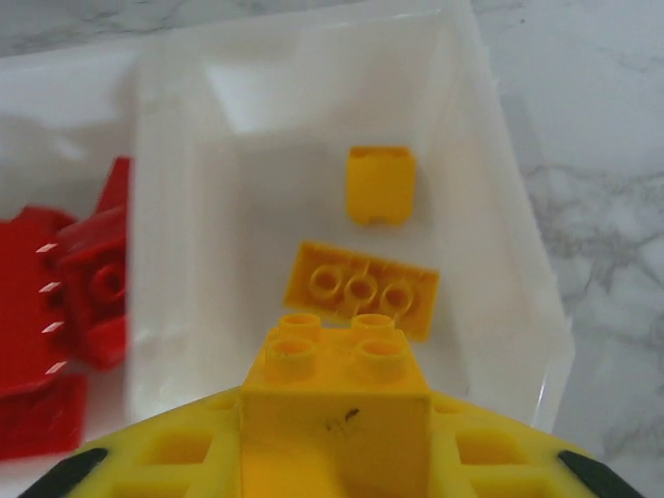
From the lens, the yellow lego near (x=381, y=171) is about 18.8 centimetres away.
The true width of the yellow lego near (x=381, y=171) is 3.2 centimetres.
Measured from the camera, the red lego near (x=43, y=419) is 17.0 centimetres away.
